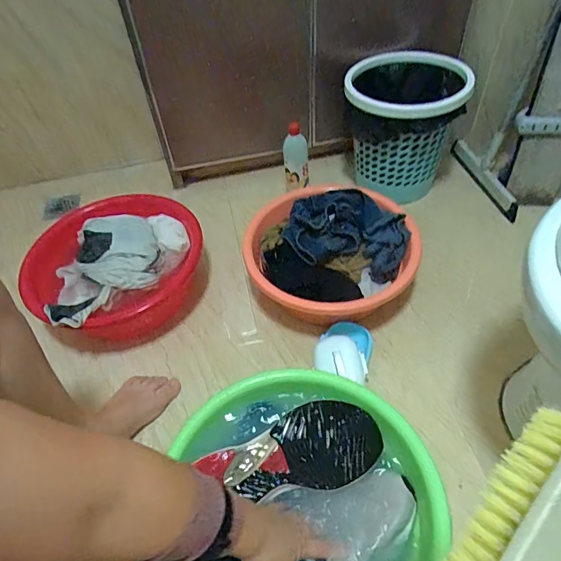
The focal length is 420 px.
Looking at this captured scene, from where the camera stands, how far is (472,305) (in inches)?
33.96

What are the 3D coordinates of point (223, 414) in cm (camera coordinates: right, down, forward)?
(-8.5, 20.1, 63.4)

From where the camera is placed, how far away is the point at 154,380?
78.7cm

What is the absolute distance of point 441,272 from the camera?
3.001ft

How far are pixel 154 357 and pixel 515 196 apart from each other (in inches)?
33.99

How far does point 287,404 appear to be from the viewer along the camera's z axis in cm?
65.7

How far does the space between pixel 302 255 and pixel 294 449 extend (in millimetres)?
388

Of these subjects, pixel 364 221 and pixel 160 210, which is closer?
pixel 364 221

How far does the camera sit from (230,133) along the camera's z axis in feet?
3.472

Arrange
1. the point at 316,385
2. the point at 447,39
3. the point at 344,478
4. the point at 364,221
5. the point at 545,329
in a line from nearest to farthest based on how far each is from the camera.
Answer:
the point at 545,329 → the point at 344,478 → the point at 316,385 → the point at 364,221 → the point at 447,39

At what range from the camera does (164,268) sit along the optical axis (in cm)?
87.2

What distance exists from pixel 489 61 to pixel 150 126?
80.4 centimetres

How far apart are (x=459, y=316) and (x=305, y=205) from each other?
37.8 cm

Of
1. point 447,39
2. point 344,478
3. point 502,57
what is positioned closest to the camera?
point 344,478

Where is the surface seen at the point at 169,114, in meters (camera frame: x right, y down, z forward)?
(-0.257, -0.382, 0.968)

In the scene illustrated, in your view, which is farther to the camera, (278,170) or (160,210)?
(278,170)

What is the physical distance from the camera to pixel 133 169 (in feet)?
4.016

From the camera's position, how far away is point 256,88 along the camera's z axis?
35.94 inches

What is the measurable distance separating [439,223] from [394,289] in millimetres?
319

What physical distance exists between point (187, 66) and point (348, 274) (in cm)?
48.7

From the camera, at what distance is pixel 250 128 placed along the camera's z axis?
3.450 ft

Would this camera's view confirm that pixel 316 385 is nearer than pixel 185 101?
Yes

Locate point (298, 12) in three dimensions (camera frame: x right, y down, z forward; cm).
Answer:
(3.0, -45.8, 72.3)
